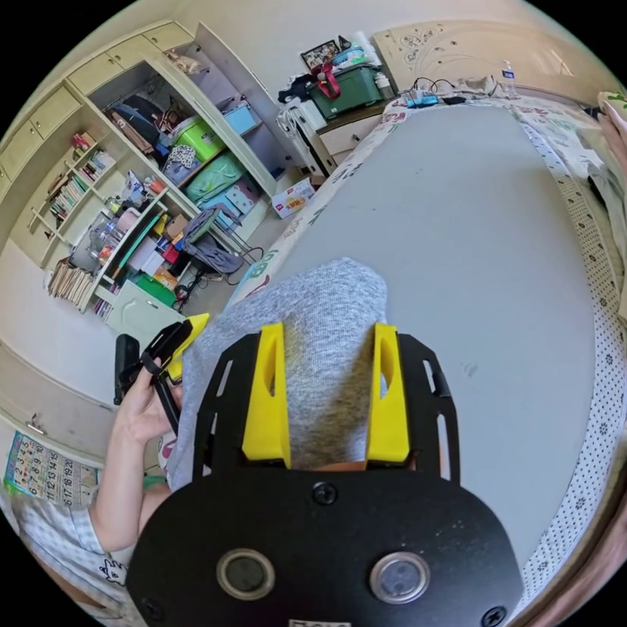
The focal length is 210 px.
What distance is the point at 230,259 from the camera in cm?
251.8

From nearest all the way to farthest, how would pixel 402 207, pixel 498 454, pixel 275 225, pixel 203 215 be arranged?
pixel 498 454 < pixel 402 207 < pixel 203 215 < pixel 275 225

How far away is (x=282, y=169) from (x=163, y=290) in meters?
2.800

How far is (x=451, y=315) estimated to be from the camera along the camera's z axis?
244 mm

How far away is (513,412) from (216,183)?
341.4cm

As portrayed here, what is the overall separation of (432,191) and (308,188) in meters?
2.385

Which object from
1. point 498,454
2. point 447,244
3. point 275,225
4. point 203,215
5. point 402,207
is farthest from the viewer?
point 275,225

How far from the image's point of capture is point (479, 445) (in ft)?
0.497

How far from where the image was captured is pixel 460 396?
19.0 centimetres

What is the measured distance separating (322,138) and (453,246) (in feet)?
7.849

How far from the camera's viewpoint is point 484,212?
284 millimetres

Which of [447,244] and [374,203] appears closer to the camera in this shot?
[447,244]

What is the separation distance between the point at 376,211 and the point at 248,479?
53.5 cm

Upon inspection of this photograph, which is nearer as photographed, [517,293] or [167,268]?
[517,293]

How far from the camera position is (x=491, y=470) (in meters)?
0.131

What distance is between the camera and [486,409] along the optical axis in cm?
16.6

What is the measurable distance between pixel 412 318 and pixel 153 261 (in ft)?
11.012

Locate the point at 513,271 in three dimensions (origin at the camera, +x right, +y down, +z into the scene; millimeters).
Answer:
(281, -66, 216)

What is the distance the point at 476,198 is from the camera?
1.001ft

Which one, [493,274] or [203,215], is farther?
[203,215]

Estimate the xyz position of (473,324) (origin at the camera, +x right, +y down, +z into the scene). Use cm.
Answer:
(20.0, 1.0, 22.2)

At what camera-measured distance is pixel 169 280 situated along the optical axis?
107.57 inches

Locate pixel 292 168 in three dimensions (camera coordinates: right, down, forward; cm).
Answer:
(-40.8, -253.2, 327.6)
